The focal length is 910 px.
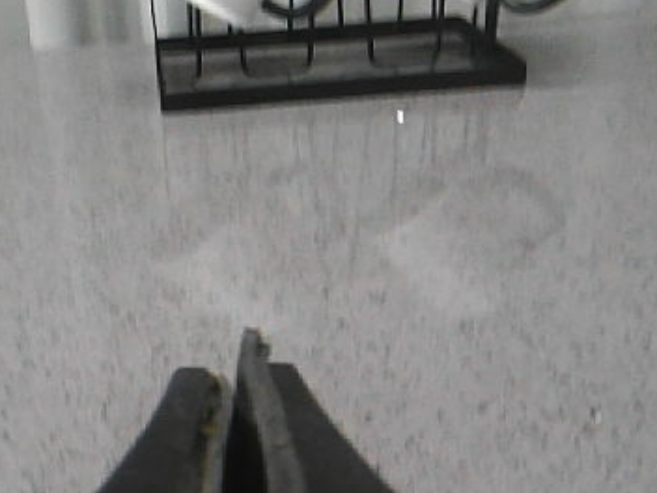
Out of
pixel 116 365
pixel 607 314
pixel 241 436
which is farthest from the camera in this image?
pixel 607 314

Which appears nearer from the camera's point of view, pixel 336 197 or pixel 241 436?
pixel 241 436

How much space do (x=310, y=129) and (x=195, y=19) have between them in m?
0.169

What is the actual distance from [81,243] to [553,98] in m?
0.307

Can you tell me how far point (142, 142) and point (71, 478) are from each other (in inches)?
10.77

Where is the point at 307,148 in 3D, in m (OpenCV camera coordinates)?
(-0.012, -0.053, 0.496)

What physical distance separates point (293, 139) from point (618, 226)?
0.593 feet

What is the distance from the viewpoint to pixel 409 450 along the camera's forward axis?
281 mm

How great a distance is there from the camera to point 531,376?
0.315 m

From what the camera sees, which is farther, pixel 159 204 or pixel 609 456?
pixel 159 204

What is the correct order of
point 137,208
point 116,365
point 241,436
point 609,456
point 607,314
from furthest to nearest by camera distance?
point 137,208, point 607,314, point 116,365, point 609,456, point 241,436

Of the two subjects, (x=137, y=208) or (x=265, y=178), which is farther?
(x=265, y=178)

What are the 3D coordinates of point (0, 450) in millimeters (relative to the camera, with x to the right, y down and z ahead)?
(-101, 64, 278)

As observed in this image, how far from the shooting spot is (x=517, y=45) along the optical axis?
0.665 m

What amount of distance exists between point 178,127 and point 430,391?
0.277 metres

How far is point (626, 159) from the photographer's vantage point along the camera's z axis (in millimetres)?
480

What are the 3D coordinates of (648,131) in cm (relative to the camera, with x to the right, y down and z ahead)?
(17.0, -6.2, 51.3)

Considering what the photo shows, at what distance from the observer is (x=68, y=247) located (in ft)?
1.302

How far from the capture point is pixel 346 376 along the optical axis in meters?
0.314

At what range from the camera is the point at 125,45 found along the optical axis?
0.697 metres

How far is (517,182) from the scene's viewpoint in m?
0.457

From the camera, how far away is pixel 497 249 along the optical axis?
39.5 centimetres

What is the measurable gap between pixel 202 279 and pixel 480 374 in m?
0.120
